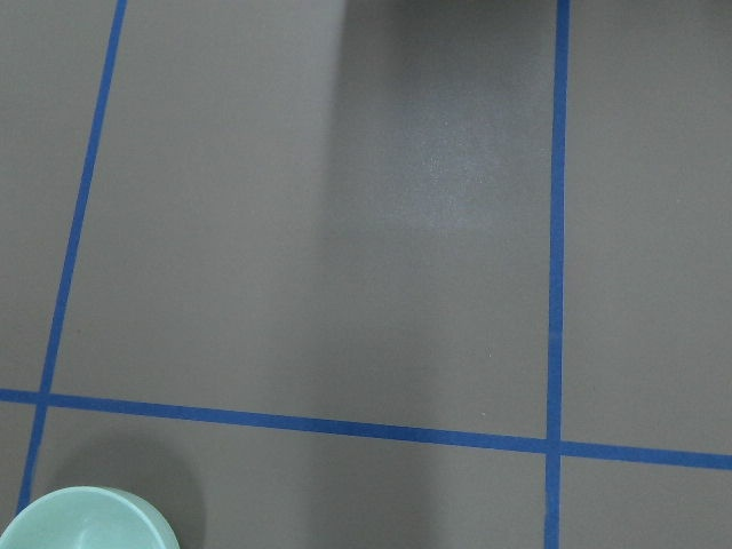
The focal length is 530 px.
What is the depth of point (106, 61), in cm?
48.4
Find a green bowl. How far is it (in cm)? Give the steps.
Position in the image: (80, 517)
Edge pixels: (16, 517), (162, 517)
Size in the image = 162 - 16 = 146 px
Physical size ≈ 9.7 cm
Depth = focal length * physical size / size in the image = 530 * 9.7 / 146 = 35.2 cm
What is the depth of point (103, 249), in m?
0.449
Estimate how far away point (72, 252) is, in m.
0.452
